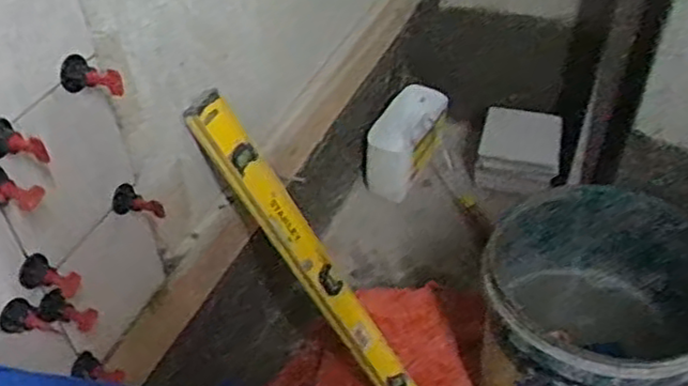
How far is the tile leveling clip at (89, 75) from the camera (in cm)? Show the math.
Endpoints: (59, 72), (122, 77)
Physical span ~ 5.3 cm
Span in the image = sqrt((122 - 59)**2 + (77 - 72)**2) = 63 px
Focal length ~ 710 px
Depth = focal length * physical span / span in the image = 710 * 5.3 / 63 = 59.7 cm
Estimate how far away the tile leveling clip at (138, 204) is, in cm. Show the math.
Endpoints: (111, 203), (164, 208)
Physical span ~ 5.3 cm
Span in the image = sqrt((164 - 111)**2 + (208 - 203)**2) = 53 px
Depth = focal length * physical span / span in the image = 710 * 5.3 / 53 = 71.0 cm
